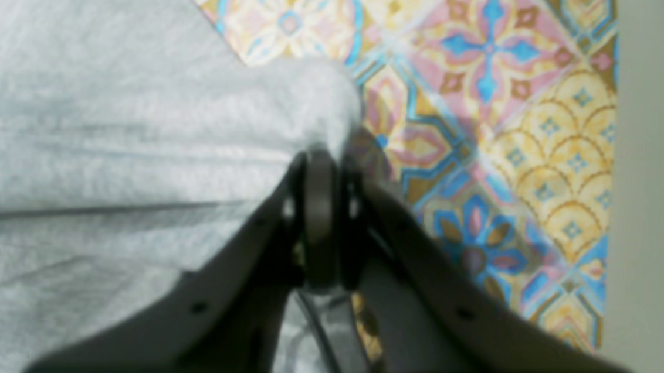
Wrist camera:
Tell me the distance from the camera to the point at (x=92, y=238). -> Roughly 165 mm
Please report the distance between the lens and the point at (x=358, y=320). -> Roughly 173 mm
Could you estimate how far the point at (x=115, y=16) is from the camera? -> Roughly 170 mm
quick q: the point at (x=566, y=191) under 420 mm from the cam? Answer yes or no. -> Yes
The point at (x=591, y=290) further away than the point at (x=58, y=28)? Answer yes or no. -> Yes
Let me know the depth of the point at (x=507, y=271). -> Roughly 198 mm
